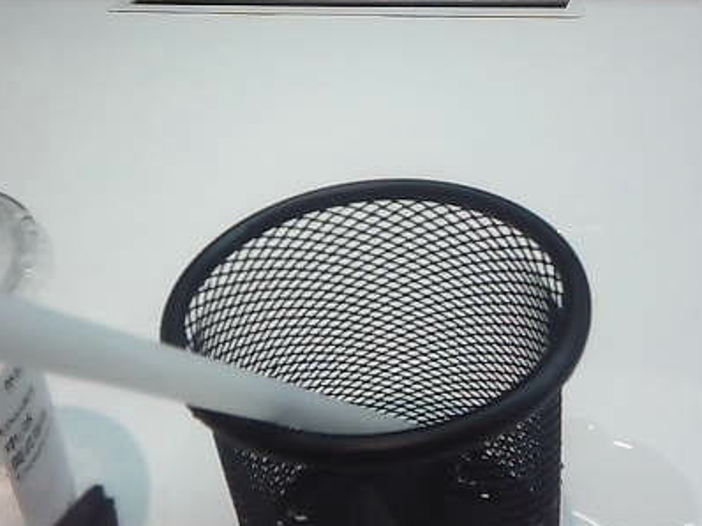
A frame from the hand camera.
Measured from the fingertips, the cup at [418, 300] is 13 centimeters away.
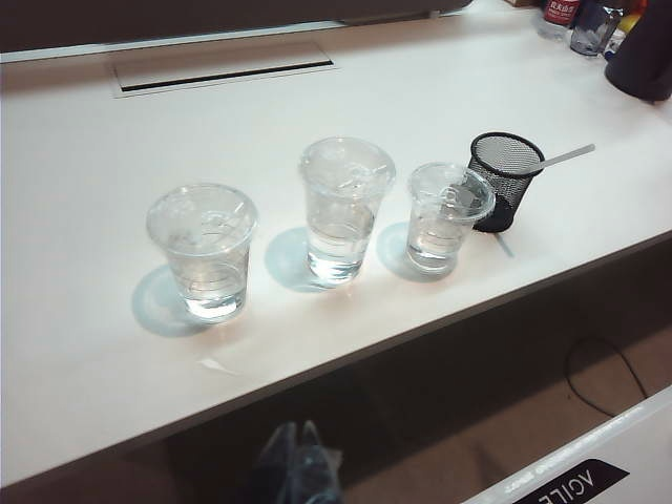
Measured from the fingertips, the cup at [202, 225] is 36 centimeters away.
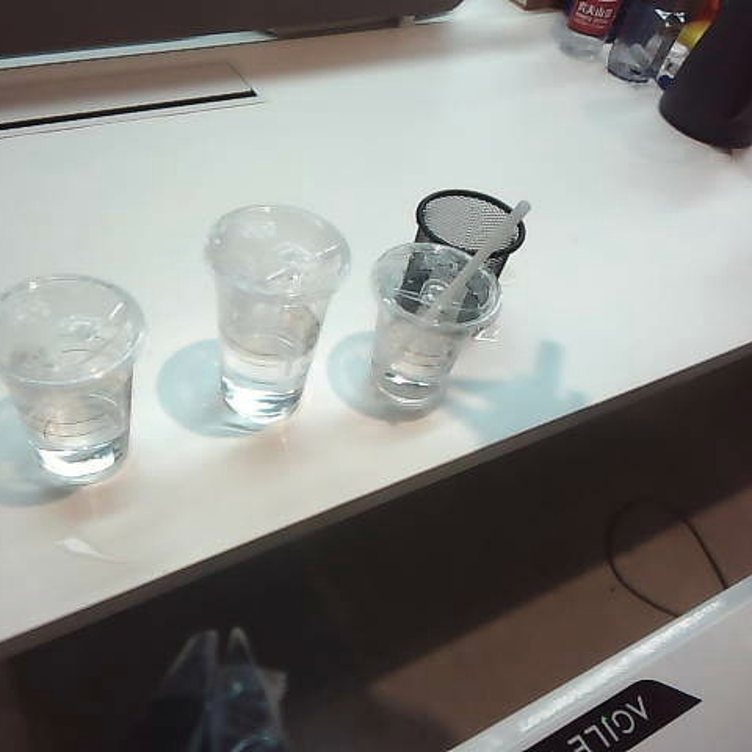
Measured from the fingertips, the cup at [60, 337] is 36 centimeters away.
